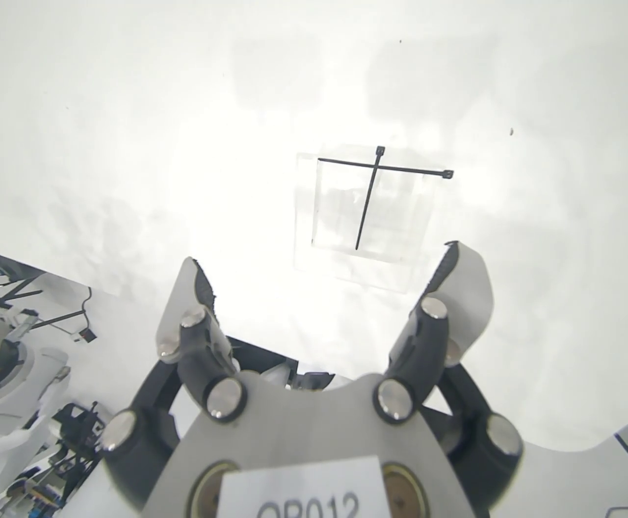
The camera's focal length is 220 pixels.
The actual distance between the surface at 303,297 and the surface at 226,152 is close to 17 centimeters.
In the depth comparison of the surface at 244,80 and the surface at 103,107, the closer one is the surface at 244,80.
With the surface at 490,14 set to zero depth, the surface at 579,271 sits at 4 centimeters.
Looking through the camera, the surface at 183,370 is about 7 centimeters away.
The z-distance from the camera to the surface at 226,152 is 21 centimeters.
The vector from the surface at 244,80 to the surface at 103,107 has a length of 16 centimeters.
Seen from the camera, the surface at 303,297 lies at a depth of 25 centimeters.
